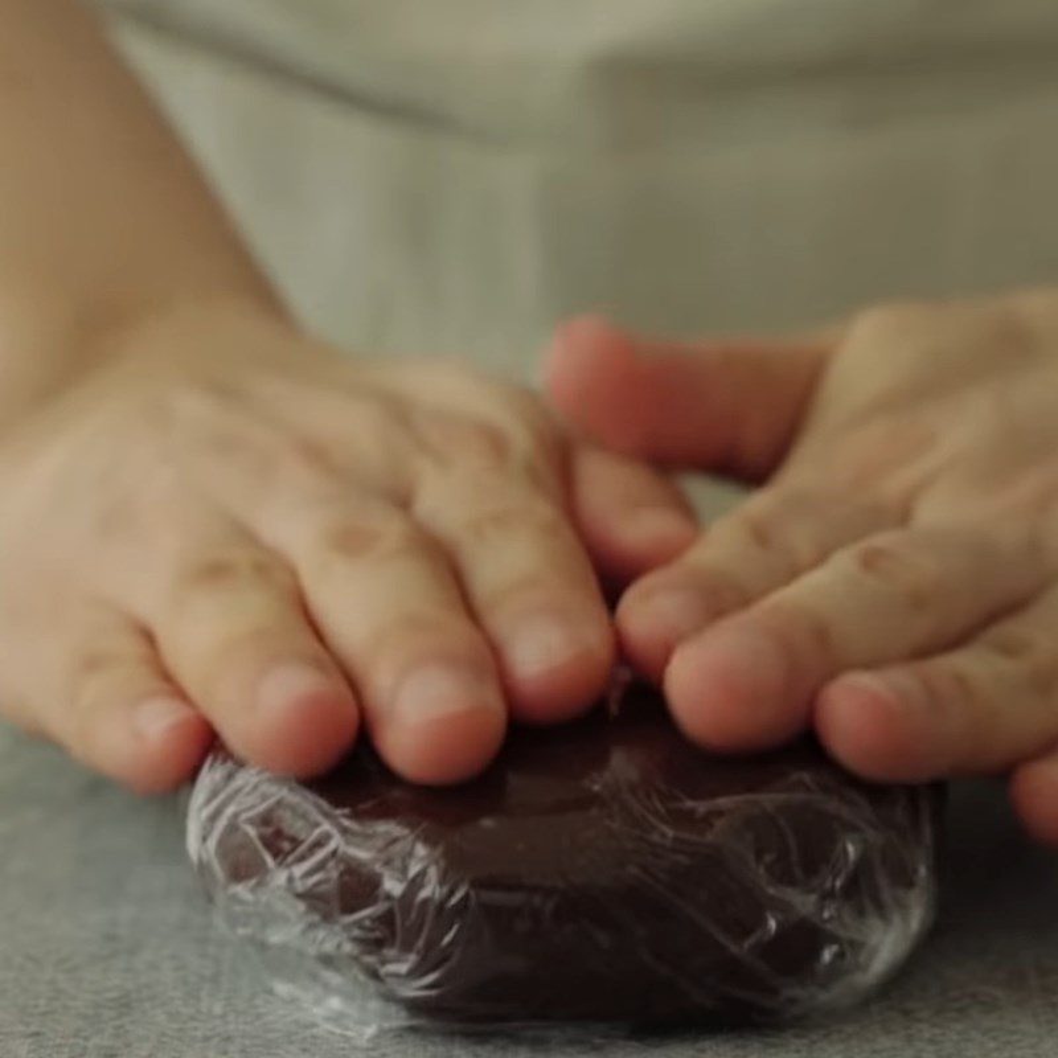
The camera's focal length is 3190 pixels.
**Question:** In this picture, how far from the camera is the plastic wrap?
A: 0.253m
B: 0.430m
C: 0.730m
**Answer:** B

**Question:** How long is the plastic wrap, as best you can tell?
A: 0.067m
B: 0.100m
**Answer:** B

